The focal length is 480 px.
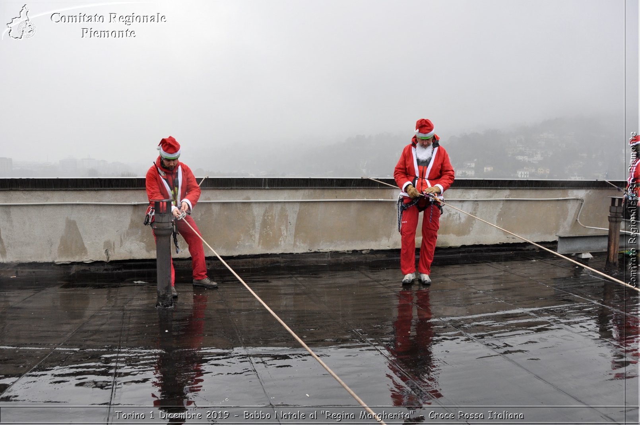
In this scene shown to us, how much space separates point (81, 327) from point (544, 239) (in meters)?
6.57

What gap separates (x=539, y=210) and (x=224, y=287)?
504 cm

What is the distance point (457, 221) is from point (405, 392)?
449 centimetres

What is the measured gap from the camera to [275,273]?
587 cm

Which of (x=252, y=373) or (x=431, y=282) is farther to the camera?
(x=431, y=282)

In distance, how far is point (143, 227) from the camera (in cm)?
575

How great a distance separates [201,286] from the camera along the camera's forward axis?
17.1ft

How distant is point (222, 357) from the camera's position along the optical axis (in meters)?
3.36

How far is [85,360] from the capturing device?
326 cm

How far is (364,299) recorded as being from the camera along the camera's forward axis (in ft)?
16.1

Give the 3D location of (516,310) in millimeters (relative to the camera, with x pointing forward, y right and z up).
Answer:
(4598, 1873, -937)

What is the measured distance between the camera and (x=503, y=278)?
5.87 m

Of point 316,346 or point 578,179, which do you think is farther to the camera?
point 578,179

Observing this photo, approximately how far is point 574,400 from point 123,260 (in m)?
4.85

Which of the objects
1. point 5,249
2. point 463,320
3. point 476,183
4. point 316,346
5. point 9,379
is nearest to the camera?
point 9,379

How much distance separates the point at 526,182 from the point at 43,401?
22.0 ft

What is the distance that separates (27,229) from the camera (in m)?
5.48

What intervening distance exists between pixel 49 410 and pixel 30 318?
1826 mm

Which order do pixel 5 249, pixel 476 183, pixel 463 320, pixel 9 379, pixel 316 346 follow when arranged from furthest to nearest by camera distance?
pixel 476 183 → pixel 5 249 → pixel 463 320 → pixel 316 346 → pixel 9 379

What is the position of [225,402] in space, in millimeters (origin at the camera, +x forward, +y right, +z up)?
(2740, -537, -1083)

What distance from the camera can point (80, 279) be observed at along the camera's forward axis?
5.42 meters

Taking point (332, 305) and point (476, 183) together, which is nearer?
point (332, 305)

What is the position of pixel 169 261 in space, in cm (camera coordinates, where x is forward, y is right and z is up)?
(445, -139, -45)
